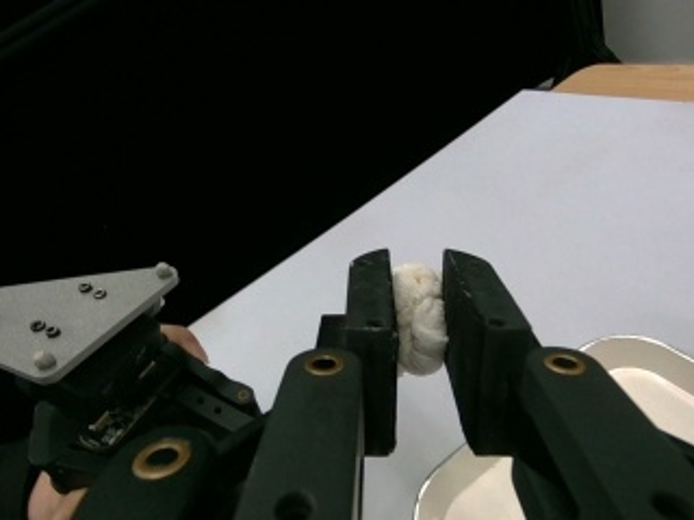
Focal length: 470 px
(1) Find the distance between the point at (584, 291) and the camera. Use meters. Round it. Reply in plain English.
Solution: About 0.29 m from the camera.
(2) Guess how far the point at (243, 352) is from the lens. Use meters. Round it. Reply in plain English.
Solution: About 0.43 m from the camera.
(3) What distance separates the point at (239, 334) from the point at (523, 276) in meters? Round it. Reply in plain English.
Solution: I get 0.27 m.
